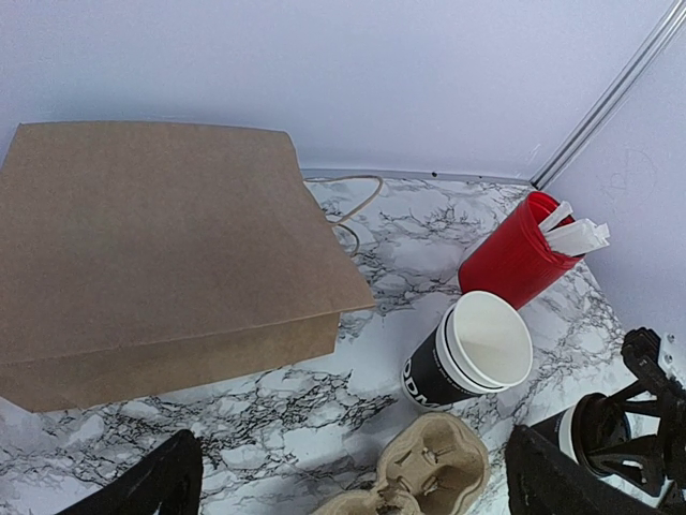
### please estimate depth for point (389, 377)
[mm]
374 millimeters, roughly.

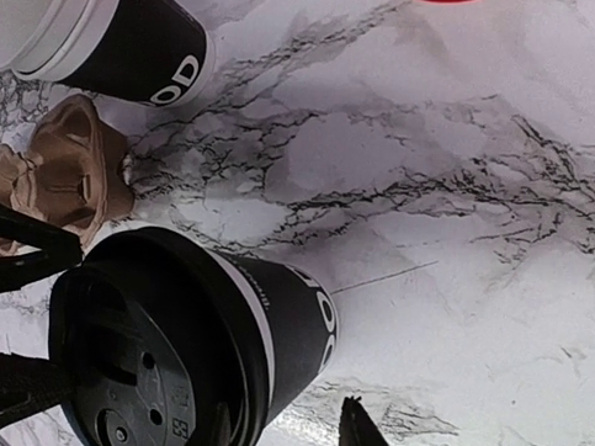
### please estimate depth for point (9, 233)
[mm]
138 millimeters, roughly.

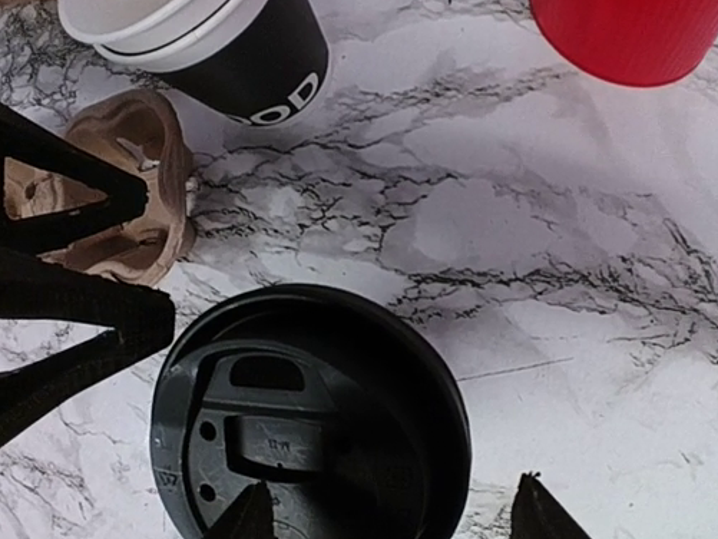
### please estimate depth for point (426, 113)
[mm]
235 millimeters, roughly.

